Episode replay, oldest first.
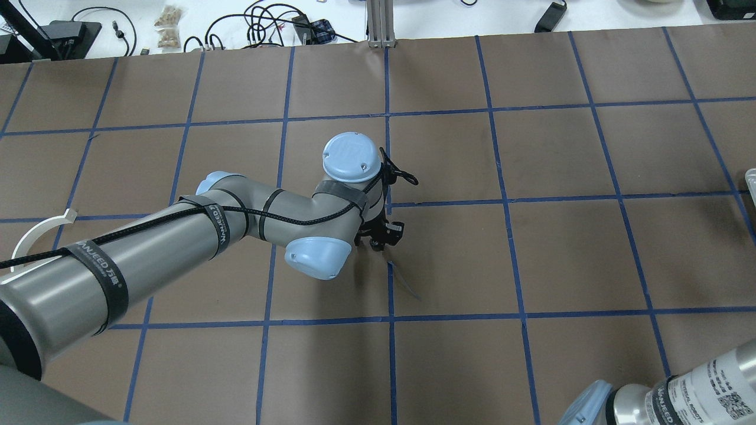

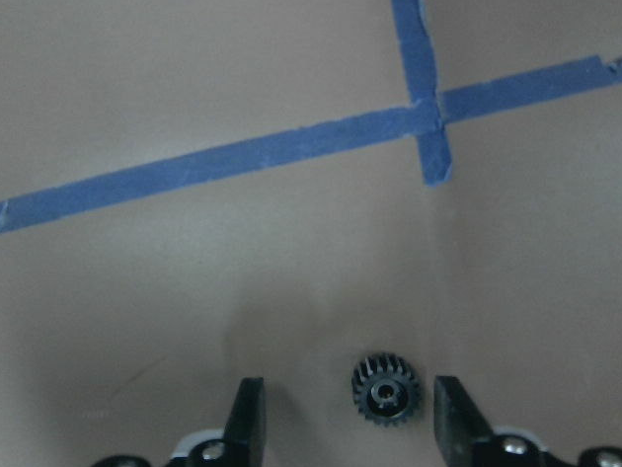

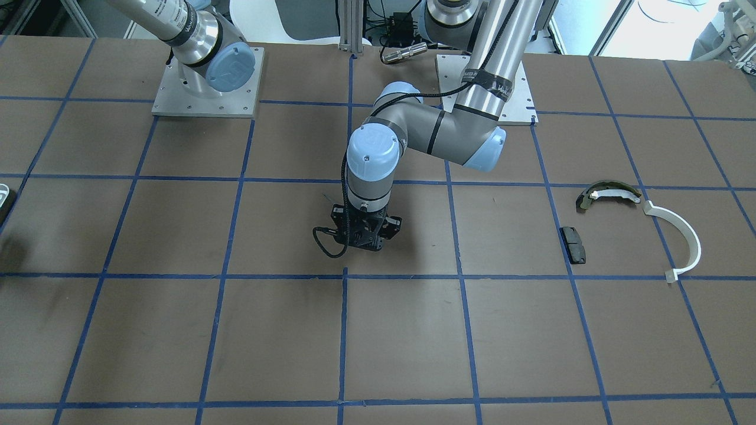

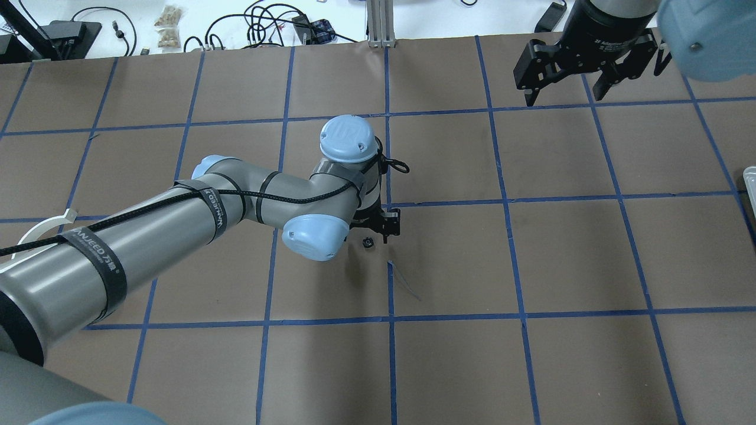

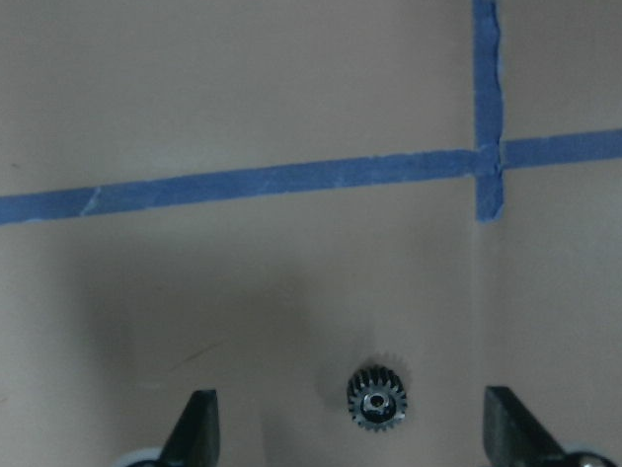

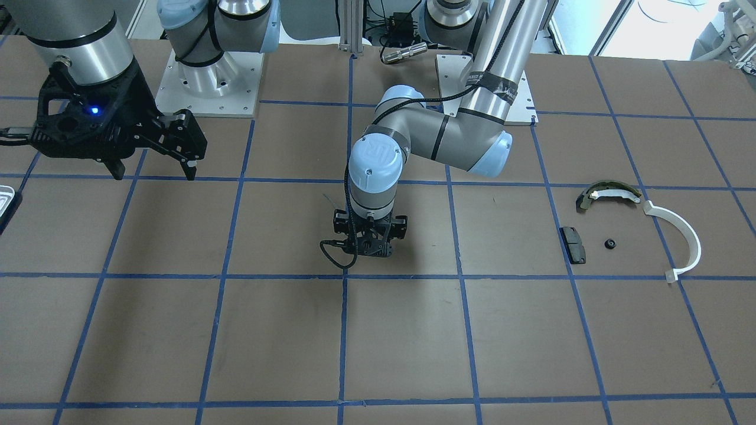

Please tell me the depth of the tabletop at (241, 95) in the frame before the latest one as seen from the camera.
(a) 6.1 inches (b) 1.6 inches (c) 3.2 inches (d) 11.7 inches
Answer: (a) 6.1 inches
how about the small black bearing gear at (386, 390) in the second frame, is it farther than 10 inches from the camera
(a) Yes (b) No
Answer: (b) No
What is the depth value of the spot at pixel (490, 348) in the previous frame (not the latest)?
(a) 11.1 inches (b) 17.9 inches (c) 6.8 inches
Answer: (c) 6.8 inches
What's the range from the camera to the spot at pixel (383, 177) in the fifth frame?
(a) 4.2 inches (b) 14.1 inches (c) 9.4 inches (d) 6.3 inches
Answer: (d) 6.3 inches
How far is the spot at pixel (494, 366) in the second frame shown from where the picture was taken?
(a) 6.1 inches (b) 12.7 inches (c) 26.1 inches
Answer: (a) 6.1 inches
